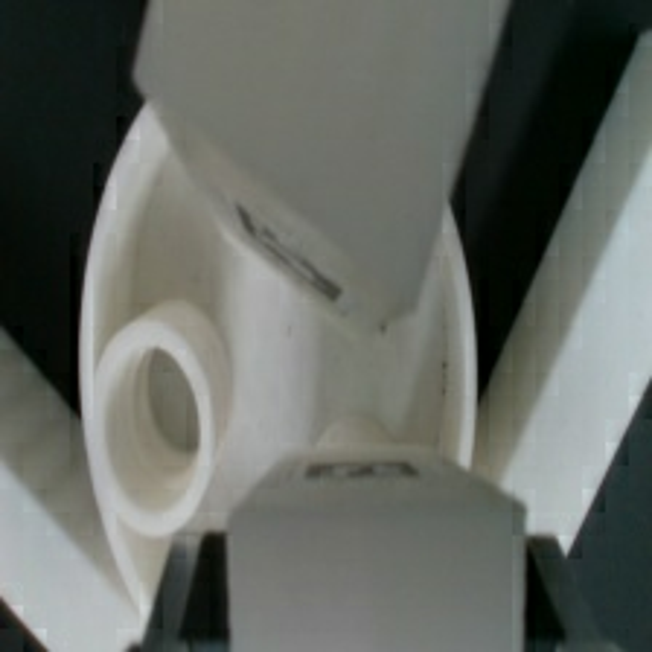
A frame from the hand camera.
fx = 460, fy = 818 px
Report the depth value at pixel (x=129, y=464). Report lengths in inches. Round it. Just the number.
5

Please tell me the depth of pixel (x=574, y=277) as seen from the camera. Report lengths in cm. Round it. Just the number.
12

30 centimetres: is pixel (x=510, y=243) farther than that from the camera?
No.

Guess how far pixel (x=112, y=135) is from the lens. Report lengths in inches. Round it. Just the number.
6

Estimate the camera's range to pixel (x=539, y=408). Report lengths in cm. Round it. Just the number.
11

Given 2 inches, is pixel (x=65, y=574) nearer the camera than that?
No.

